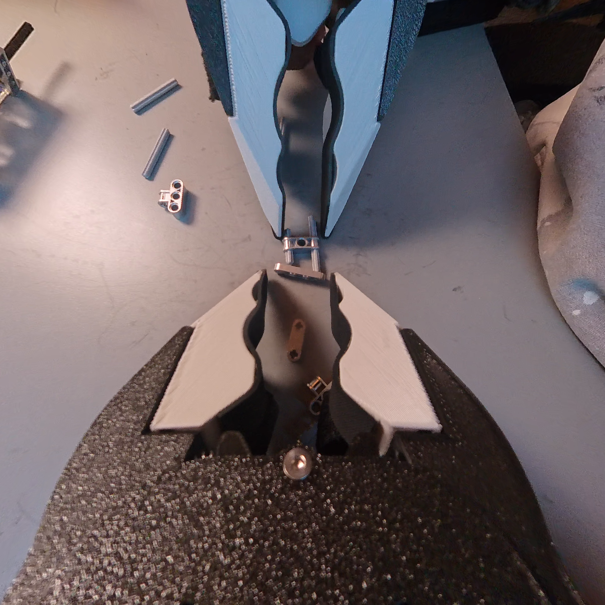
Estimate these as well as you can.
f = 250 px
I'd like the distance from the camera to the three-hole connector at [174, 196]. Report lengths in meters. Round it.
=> 0.16m
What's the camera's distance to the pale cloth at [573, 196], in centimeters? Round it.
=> 15cm
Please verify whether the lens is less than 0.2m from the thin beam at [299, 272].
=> yes
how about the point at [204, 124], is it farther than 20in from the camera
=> no
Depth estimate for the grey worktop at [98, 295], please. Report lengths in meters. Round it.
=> 0.15m
